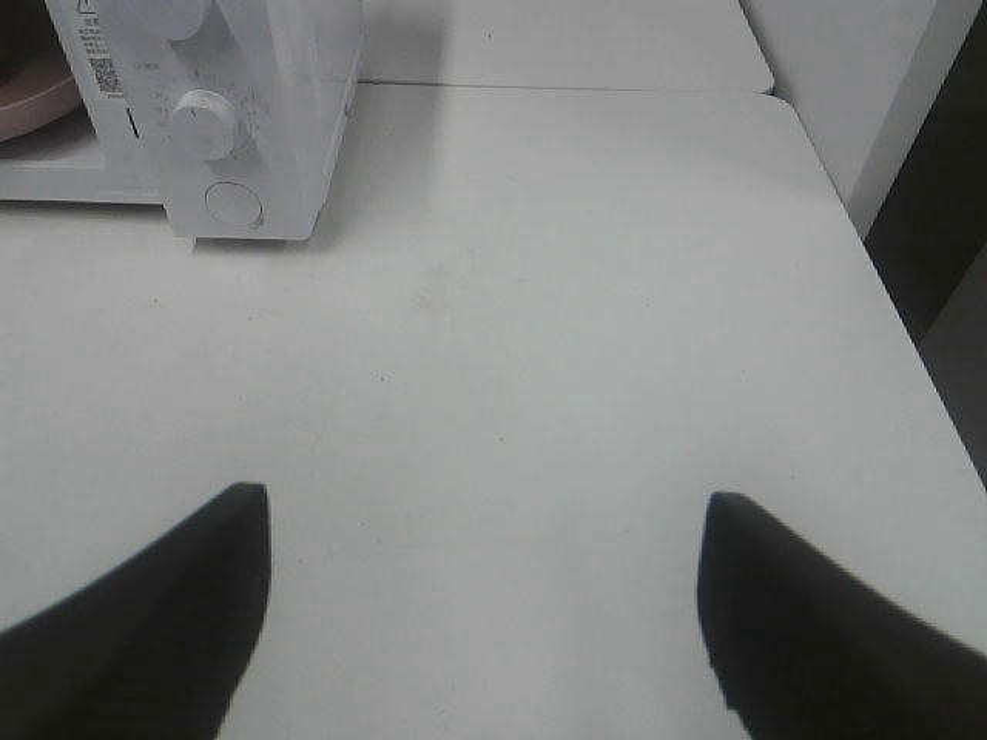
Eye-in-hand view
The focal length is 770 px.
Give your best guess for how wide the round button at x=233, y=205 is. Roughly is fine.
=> 35 millimeters.
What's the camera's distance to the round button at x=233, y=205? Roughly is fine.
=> 506 millimeters.
